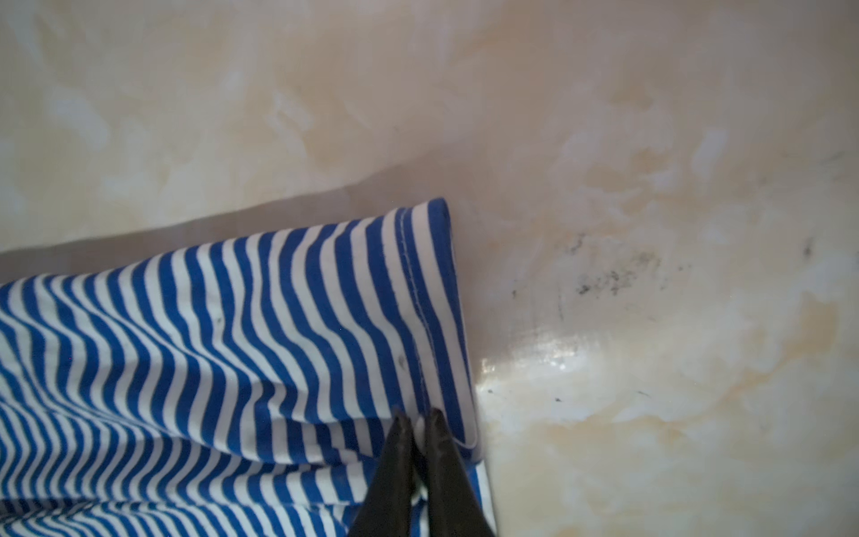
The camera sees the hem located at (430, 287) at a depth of 92 mm.
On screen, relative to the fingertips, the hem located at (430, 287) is higher.
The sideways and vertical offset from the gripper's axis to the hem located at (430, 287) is 5 mm to the right and 38 mm up.
